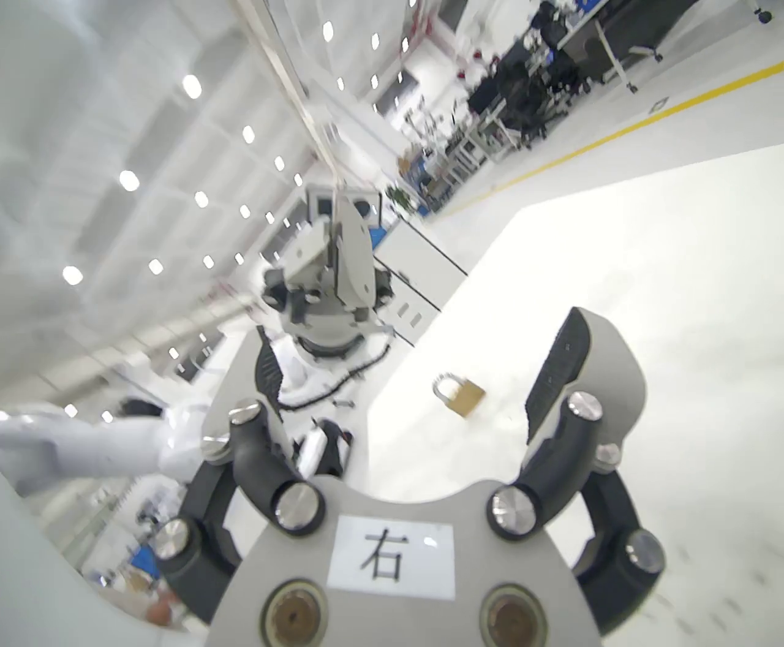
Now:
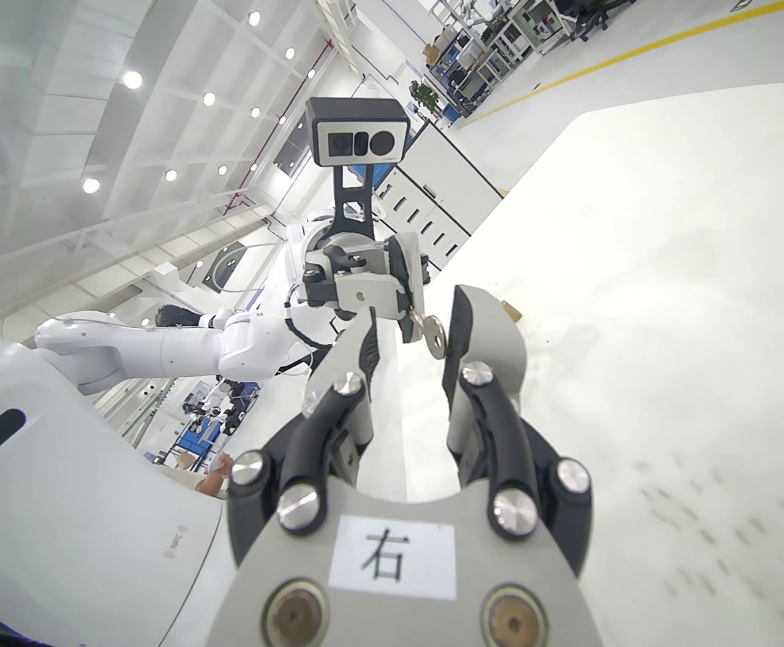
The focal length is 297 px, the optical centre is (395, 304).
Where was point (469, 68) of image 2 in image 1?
[435, 174]
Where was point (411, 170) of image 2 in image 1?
[387, 259]
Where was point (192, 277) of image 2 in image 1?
[165, 367]
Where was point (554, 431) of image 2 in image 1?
hidden
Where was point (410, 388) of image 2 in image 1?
[383, 481]
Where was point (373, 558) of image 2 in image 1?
on the gripper
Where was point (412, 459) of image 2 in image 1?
hidden
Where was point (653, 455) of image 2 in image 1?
hidden
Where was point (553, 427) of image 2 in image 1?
hidden
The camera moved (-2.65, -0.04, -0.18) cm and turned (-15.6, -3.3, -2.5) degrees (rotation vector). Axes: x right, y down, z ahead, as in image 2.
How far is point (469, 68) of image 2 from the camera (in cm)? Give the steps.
In image 1: (435, 174)
Lens distortion: small
With the camera's turn undone = (435, 174) rotated by (15.6, 3.3, 2.5) degrees = (470, 62)
Shift in y = 62 - 68 = -6 px, too small to triangulate
Depth by eye: about 566.5 cm
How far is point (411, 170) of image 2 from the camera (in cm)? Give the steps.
In image 1: (387, 259)
Lens distortion: small
With the camera's turn undone = (387, 259) rotated by (15.6, 3.3, 2.5) degrees = (408, 170)
Shift in x = 408 - 411 = -3 px, too small to triangulate
Depth by eye: about 198.1 cm
